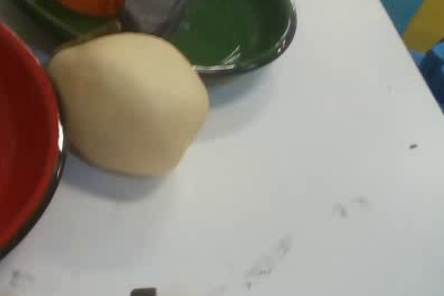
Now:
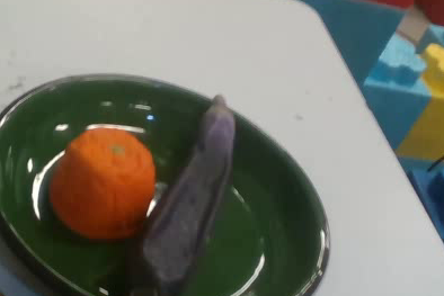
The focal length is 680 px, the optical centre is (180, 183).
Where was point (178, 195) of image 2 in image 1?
out of view
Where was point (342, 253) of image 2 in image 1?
[311, 49]
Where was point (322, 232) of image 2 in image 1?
[290, 16]
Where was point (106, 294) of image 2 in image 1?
hidden
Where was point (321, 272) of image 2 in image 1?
[286, 43]
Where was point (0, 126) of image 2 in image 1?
out of view
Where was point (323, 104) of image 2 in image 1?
out of view
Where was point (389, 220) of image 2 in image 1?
[359, 30]
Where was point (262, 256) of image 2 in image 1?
[236, 41]
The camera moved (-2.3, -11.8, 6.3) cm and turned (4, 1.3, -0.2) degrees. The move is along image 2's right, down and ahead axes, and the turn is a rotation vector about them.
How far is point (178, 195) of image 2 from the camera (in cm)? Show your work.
In image 1: out of view, so can't triangulate
Depth ≈ 41.3 cm
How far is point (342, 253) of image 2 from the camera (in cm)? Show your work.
In image 1: (311, 49)
Lens distortion: small
Corrected for the turn = (311, 49) rotated by (-4, -1.3, 0.2) degrees = (294, 99)
Shift in y = 99 - 253 = -154 px
Pixels from centre = 99 - 183 = -84 px
Depth = (focal length · move down - pixels from centre · move ahead) / shift = (680 · (-11.8) - (-84) · 6.3) / (-154) = (-8024 - (-529.2)) / (-154) = -7494.8 / (-154) = 48.7 cm
